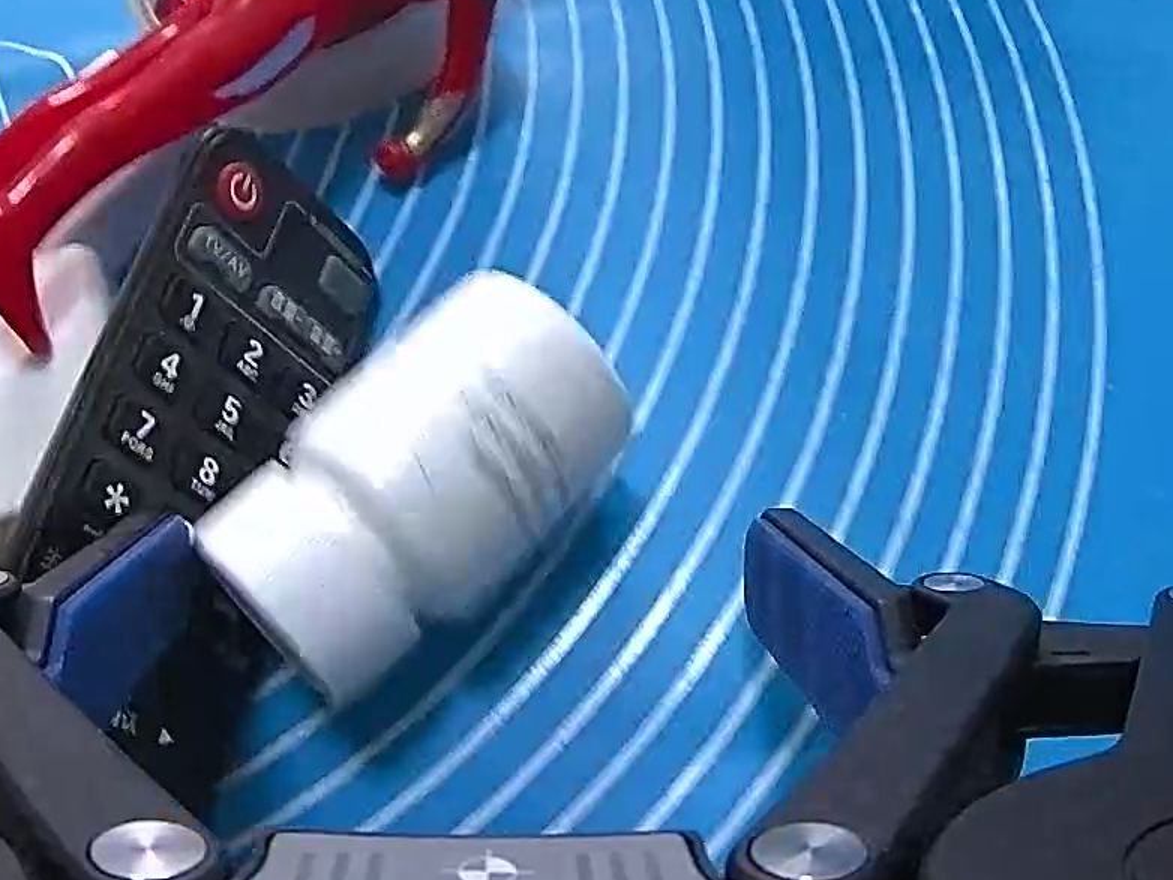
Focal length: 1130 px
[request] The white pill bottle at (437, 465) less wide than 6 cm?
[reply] Yes
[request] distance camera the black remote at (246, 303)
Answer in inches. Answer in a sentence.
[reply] The black remote at (246, 303) is at a depth of 7.2 in.
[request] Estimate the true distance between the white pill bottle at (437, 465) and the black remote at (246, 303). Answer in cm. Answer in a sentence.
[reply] The estimated distance from the black remote at (246, 303) to the white pill bottle at (437, 465) is 4.5 cm.
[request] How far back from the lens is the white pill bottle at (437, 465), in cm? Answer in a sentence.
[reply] The depth of the white pill bottle at (437, 465) is 15.9 cm.
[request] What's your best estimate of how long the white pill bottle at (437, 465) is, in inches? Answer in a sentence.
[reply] From one end to the other, the white pill bottle at (437, 465) is roughly 2.6 in.
